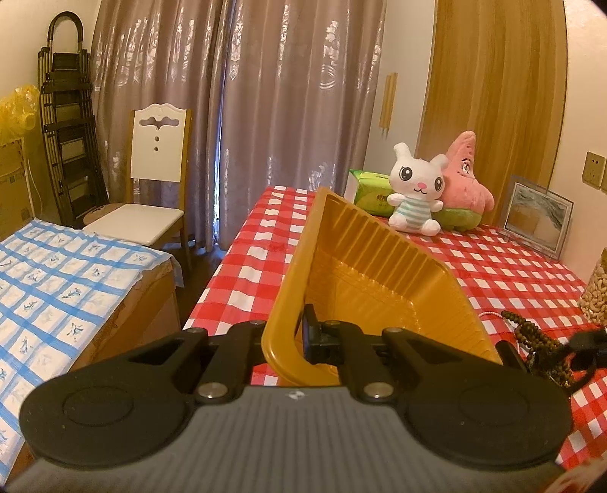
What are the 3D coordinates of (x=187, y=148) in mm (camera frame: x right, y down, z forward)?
(-539, -454, 1282)

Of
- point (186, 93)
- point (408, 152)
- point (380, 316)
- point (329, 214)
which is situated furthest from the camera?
point (186, 93)

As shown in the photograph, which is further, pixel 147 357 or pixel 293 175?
pixel 293 175

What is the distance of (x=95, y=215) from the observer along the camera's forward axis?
151.9cm

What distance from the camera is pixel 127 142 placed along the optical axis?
1.282 m

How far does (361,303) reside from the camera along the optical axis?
29.1cm

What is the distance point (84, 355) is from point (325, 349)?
2.180 ft

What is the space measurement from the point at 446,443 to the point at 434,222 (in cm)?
58.0

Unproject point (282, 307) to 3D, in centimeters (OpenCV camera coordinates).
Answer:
(-0.6, 3.1, 12.7)

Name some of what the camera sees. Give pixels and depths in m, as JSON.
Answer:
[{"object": "chair", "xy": [152, 190], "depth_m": 1.621}, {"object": "pink star plush", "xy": [467, 182], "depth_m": 0.573}, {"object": "yellow ribbed plastic tray", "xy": [364, 266], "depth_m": 0.350}, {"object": "white rabbit plush", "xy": [415, 190], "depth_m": 0.541}, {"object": "green tissue pack", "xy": [370, 190], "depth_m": 0.603}]

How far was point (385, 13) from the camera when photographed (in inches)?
42.23

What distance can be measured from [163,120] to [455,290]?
4.729 ft

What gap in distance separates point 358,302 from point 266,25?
1.578 metres

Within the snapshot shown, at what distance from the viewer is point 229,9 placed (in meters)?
1.155

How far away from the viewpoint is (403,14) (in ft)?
2.507

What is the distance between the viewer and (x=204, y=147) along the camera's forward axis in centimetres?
151.7

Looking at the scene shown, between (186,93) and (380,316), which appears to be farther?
(186,93)

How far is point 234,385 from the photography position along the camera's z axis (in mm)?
60
